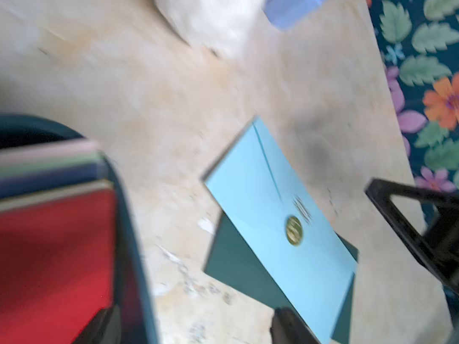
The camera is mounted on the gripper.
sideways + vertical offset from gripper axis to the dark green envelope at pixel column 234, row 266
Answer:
right 1.2 in, down 4.4 in
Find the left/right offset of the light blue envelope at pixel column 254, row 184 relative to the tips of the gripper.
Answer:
right 2.2 in
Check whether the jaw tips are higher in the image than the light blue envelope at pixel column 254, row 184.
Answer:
no
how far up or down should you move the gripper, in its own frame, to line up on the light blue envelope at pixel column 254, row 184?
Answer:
down 2.6 in
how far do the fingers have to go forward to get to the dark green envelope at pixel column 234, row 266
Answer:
about 5.1 in
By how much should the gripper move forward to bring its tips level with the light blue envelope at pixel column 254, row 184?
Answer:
about 7.5 in
